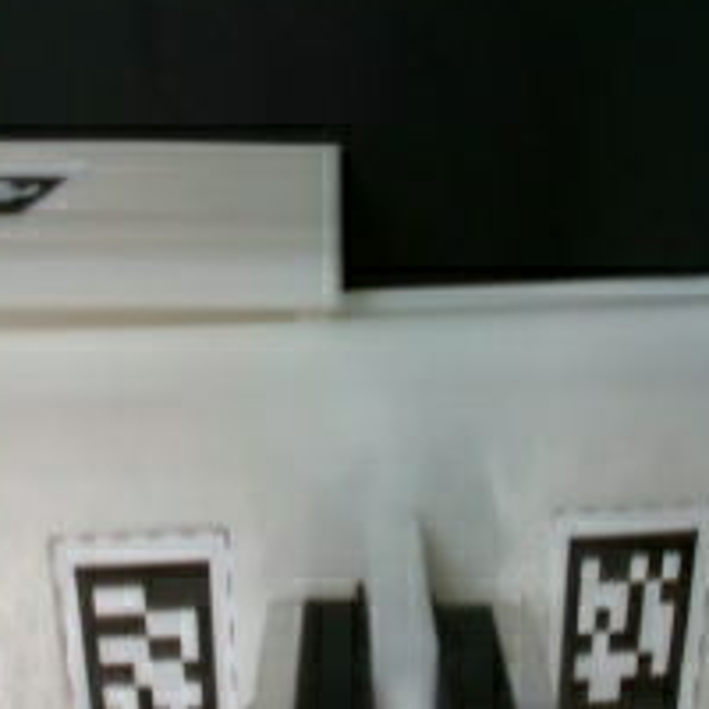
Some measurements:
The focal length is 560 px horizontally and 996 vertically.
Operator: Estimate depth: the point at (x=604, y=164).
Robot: Depth: 13.0 cm.
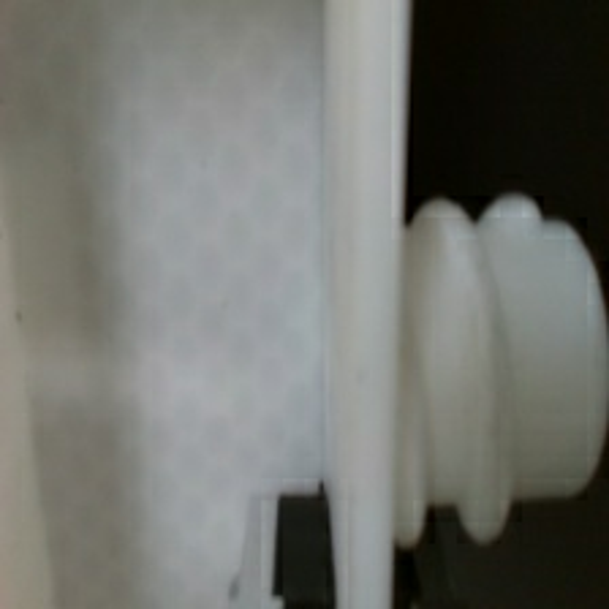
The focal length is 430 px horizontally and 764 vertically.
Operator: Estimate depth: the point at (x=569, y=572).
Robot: Depth: 10.3 cm.
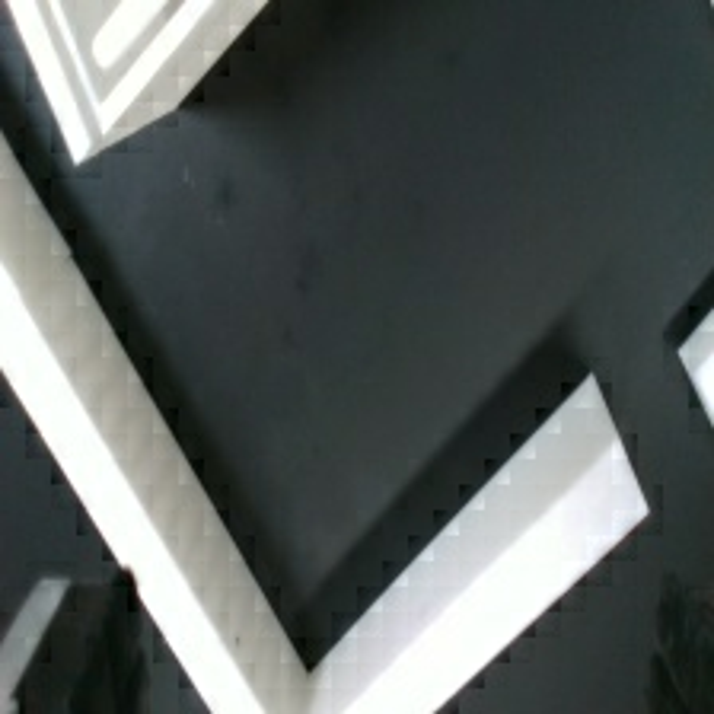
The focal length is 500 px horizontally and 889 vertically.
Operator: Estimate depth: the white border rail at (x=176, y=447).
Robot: Depth: 21.9 cm.
